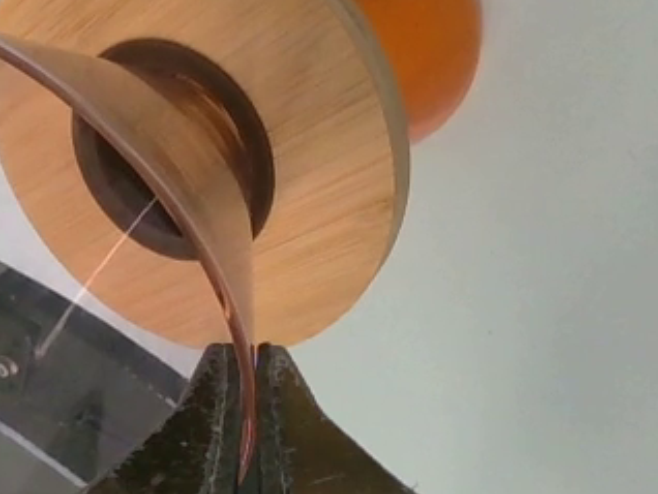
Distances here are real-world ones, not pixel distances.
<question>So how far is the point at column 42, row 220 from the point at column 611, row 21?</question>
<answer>7.7 in</answer>
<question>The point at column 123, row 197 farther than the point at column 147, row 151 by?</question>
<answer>3.1 in</answer>
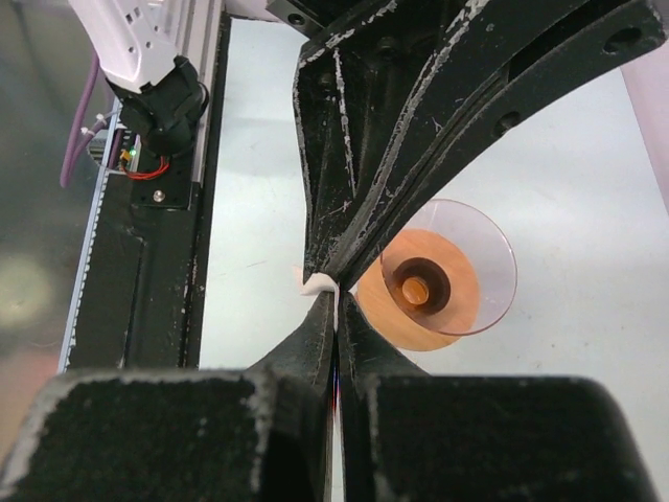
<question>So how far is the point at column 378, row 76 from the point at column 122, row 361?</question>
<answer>17.7 in</answer>
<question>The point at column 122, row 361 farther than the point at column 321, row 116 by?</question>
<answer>12.0 in</answer>
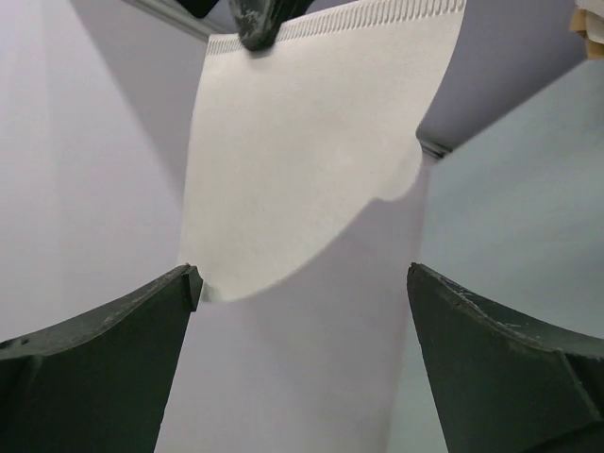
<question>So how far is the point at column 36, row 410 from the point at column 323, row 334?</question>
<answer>25.1 in</answer>
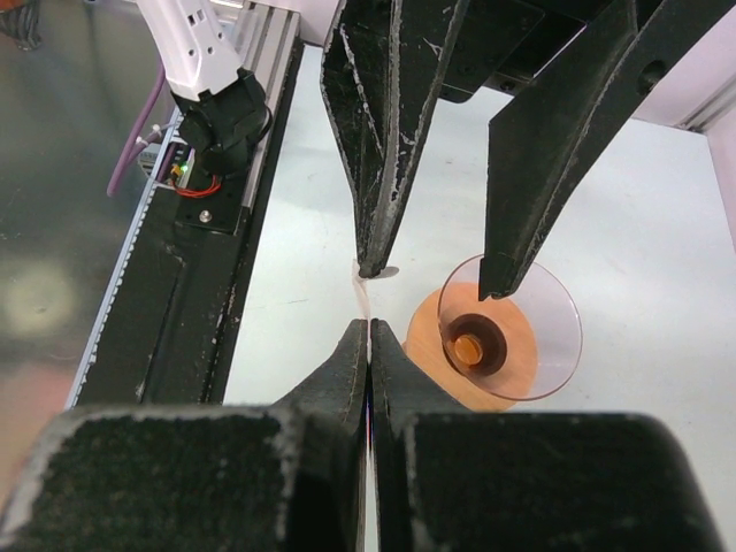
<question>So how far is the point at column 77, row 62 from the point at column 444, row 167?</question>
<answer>20.8 in</answer>
